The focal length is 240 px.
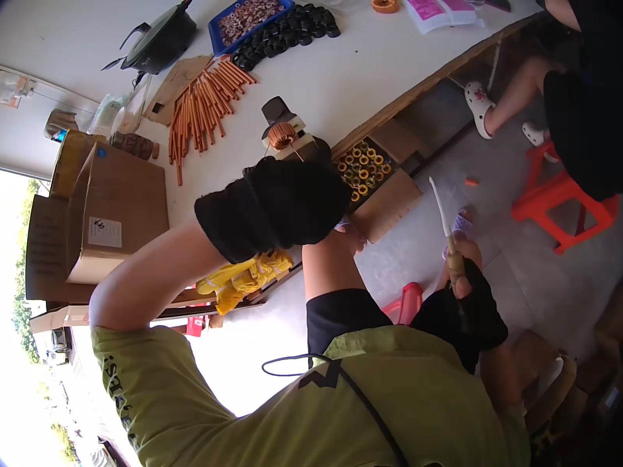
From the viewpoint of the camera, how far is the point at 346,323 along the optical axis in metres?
0.44

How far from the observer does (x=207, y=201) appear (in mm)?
178

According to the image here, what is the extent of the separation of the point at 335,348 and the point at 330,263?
0.19m

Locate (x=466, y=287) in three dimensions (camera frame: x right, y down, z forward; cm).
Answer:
(19.1, 6.6, 24.4)

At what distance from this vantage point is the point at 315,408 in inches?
7.18

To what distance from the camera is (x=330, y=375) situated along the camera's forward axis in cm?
22.5

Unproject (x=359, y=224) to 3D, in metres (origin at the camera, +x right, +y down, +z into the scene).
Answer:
(0.181, -0.034, 0.890)

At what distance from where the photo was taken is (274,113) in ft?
0.95

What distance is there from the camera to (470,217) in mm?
829

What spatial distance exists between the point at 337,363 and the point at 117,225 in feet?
1.39

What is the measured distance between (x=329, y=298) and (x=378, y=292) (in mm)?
549

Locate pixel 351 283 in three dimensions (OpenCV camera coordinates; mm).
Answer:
(92, 115, 538)

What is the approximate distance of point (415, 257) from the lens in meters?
0.92

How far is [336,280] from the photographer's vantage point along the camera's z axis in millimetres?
523

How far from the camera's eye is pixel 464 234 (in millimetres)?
805

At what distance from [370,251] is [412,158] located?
428 millimetres
